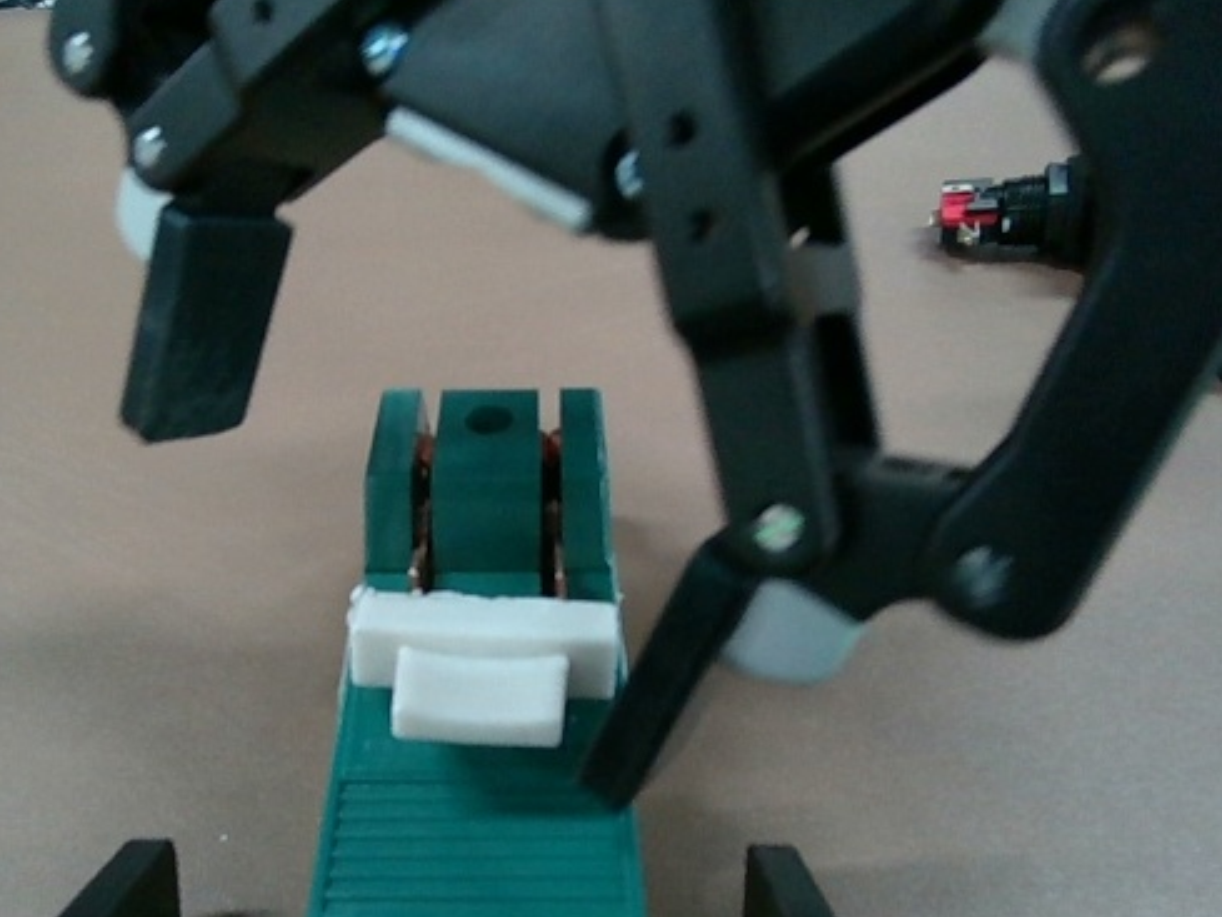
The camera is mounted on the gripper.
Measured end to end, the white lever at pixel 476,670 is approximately 2cm.
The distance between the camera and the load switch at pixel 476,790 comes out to 13cm.
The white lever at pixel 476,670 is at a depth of 13cm.
